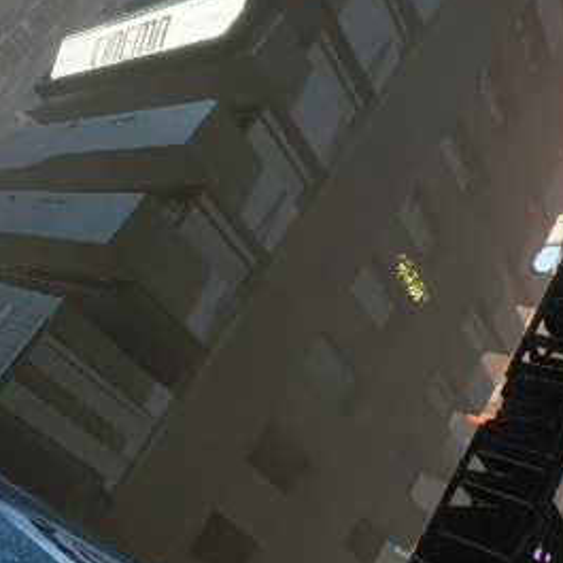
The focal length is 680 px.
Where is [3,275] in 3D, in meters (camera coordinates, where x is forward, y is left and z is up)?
(20.13, 8.37, 0.12)

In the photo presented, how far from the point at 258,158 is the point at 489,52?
1127 centimetres

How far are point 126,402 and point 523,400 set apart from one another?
9.72 m

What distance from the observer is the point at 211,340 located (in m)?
16.8

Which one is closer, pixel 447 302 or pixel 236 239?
pixel 236 239

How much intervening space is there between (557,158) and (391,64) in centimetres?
1143

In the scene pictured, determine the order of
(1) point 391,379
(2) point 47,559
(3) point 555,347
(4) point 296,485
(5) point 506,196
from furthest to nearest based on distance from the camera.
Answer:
(5) point 506,196 > (1) point 391,379 > (4) point 296,485 > (3) point 555,347 > (2) point 47,559

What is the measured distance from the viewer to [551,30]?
27.1 metres

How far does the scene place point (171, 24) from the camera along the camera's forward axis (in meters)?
20.1

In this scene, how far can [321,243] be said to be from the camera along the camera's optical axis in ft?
63.4

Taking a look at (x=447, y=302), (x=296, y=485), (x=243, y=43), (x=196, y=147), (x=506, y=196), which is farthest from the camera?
(x=506, y=196)

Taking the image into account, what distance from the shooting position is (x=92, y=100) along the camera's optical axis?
869 inches

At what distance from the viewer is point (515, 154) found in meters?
26.3

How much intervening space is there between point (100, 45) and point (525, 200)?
1665 cm

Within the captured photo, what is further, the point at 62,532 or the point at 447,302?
the point at 447,302

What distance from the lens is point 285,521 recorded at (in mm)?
19430

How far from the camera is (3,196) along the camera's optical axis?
2037 cm

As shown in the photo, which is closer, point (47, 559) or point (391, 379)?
point (47, 559)

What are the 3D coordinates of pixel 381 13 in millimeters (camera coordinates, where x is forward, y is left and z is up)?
(20866, -2850, 7678)

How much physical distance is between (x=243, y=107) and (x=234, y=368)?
696cm

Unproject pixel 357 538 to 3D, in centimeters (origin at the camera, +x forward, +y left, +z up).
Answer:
(2289, -262, -896)

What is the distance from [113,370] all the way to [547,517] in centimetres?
973

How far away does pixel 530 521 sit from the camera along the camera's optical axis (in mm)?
7239
